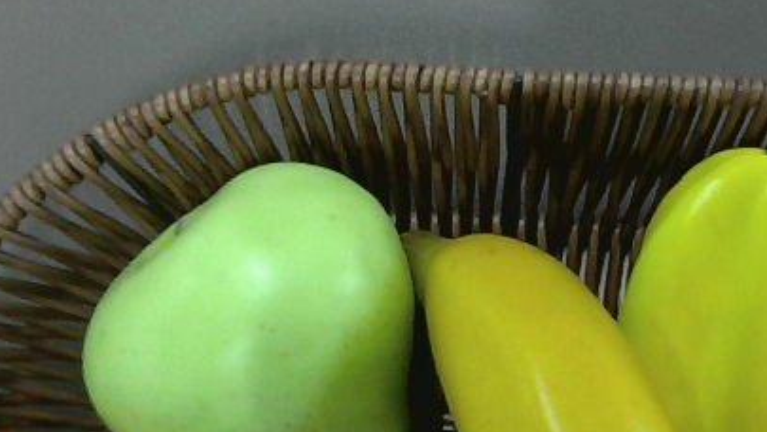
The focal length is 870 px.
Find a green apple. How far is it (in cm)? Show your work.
Position in the image: (250, 343)
Edges: (128, 265), (406, 386)
Size in pixels = √((406 − 128)² + (386 − 265)²) = 303 px
Actual size ≈ 6.5 cm
Distance from the camera = focal length × actual size / size in pixels = 870 × 6.5 / 303 = 18.7 cm
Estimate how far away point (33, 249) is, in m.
0.215
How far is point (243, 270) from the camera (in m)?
0.176
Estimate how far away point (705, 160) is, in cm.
19.9
